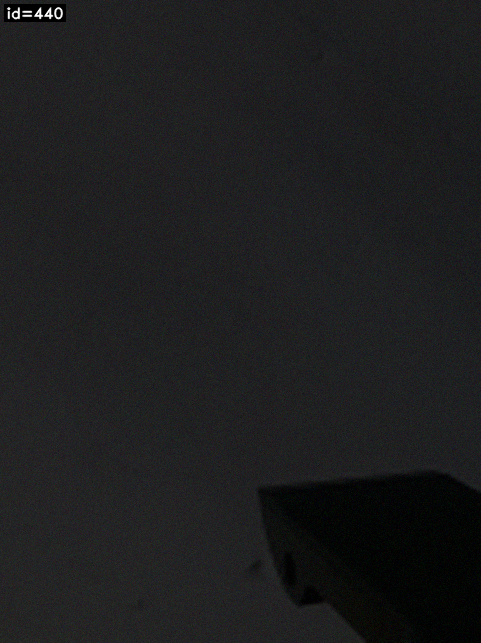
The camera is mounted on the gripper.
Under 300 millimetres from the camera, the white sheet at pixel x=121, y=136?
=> Yep
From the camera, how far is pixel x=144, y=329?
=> Approximately 200 millimetres
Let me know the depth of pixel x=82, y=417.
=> Approximately 207 millimetres
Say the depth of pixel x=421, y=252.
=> Approximately 189 millimetres
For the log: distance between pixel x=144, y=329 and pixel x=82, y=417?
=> Approximately 28 millimetres
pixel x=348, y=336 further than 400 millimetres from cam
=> Nope
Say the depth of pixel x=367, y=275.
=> Approximately 192 millimetres
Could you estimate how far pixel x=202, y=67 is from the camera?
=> Approximately 181 millimetres
